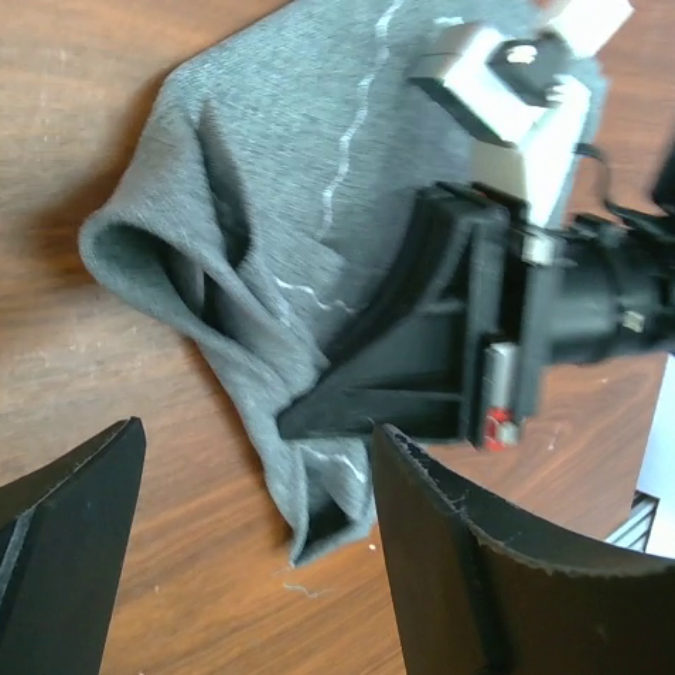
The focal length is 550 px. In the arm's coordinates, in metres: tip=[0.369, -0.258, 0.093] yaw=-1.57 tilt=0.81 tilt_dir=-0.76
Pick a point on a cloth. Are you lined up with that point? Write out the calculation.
Cloth: at (251, 227)
Spot straight below the gripper: (135, 357)
Gap right in the image ≈ 0.043 m
Gap up in the image ≈ 0.049 m
Image right, in the arm's axes = (cos(yaw), sin(yaw)) = (cos(-1.57), sin(-1.57)) = (0.001, -1.000)
Image up, in the arm's axes = (-sin(yaw), cos(yaw)) = (1.000, 0.001)
Move = gap right × image right + gap up × image up = 0.043 × (0.001, -1.000) + 0.049 × (1.000, 0.001) = (0.049, -0.043) m
Goal = tip + move = (0.369, -0.258) + (0.049, -0.043) = (0.418, -0.301) m
Length of the move = √(0.049² + (-0.043)²) = 0.065 m
Lined up (within 0.02 m)? 0.065 ≥ 0.02, so no
